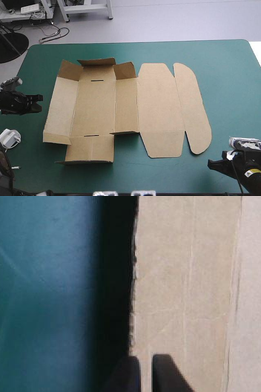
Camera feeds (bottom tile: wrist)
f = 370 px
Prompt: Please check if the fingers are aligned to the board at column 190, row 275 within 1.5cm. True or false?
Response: False

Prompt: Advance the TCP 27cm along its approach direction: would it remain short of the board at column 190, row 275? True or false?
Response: False

